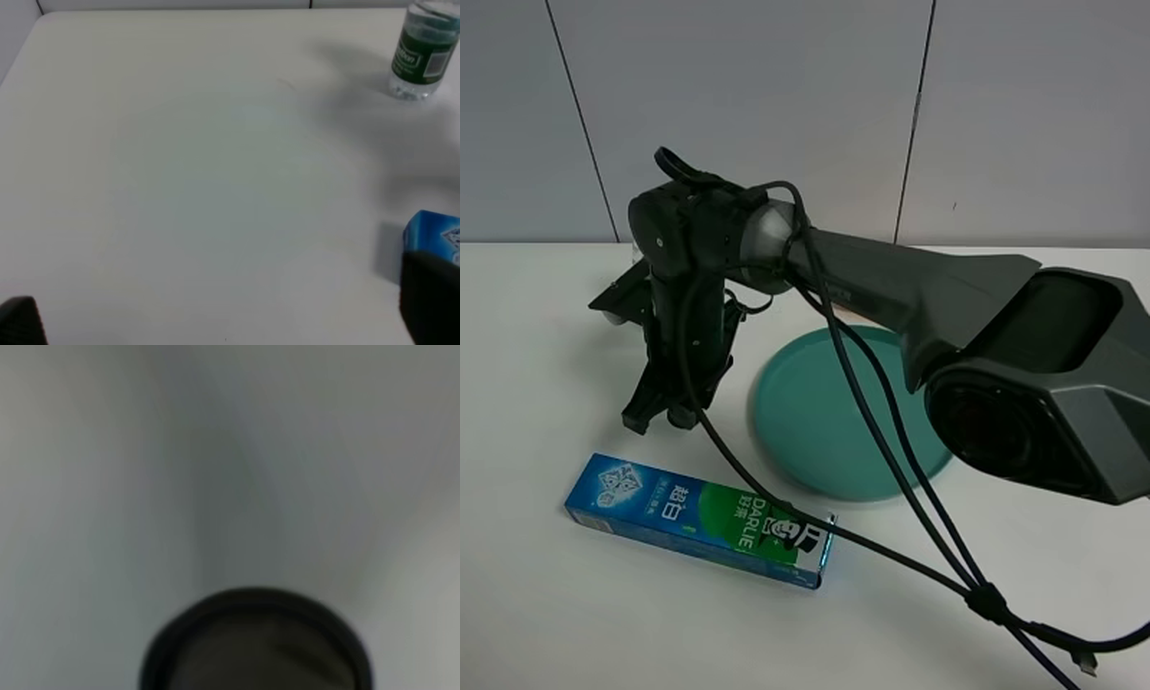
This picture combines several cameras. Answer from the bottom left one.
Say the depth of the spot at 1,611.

Maybe 16.0 centimeters.

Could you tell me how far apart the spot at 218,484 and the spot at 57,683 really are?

It comes to 5.2 centimeters.

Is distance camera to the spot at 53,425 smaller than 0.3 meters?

Yes.

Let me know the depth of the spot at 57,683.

It's about 16.3 centimeters away.

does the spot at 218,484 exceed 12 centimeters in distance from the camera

Yes.

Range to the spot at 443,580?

Its depth is about 15.5 centimeters.

